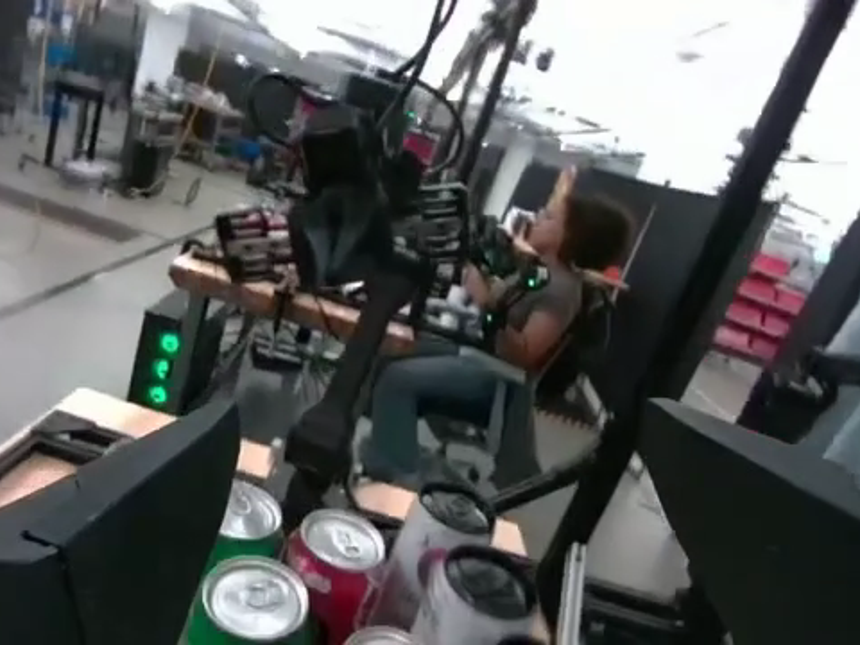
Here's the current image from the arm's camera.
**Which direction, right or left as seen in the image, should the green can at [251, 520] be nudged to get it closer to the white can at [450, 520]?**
right

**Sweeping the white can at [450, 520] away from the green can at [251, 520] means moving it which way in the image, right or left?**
right

